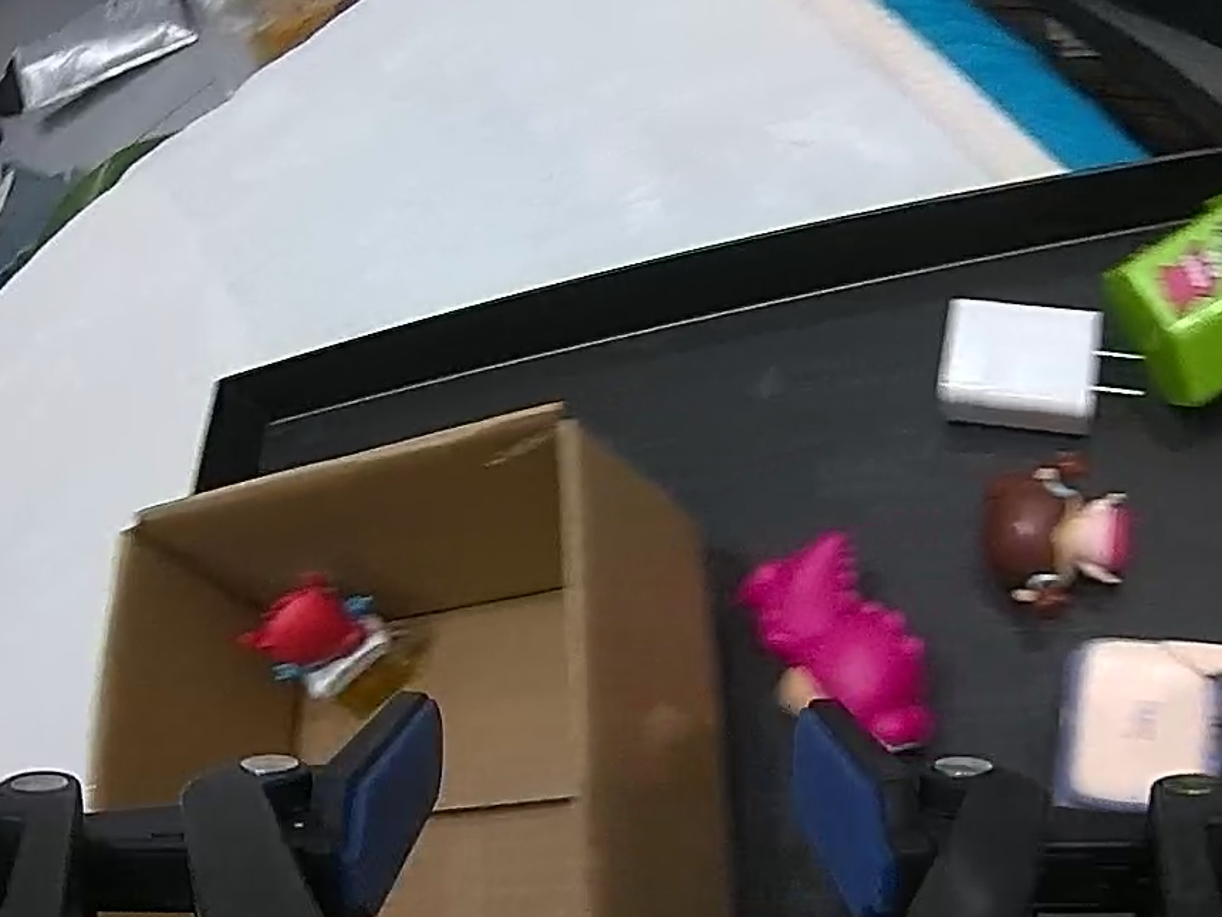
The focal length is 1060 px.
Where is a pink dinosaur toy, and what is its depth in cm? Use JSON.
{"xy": [850, 643], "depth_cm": 28.2}
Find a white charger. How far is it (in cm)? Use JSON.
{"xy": [1013, 366], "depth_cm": 30.6}
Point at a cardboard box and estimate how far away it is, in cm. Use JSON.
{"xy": [587, 664], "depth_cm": 22.8}
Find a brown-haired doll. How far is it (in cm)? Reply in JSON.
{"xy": [1056, 529], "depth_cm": 27.7}
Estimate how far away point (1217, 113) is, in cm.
37.6
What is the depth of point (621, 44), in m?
0.456
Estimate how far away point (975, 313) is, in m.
0.318
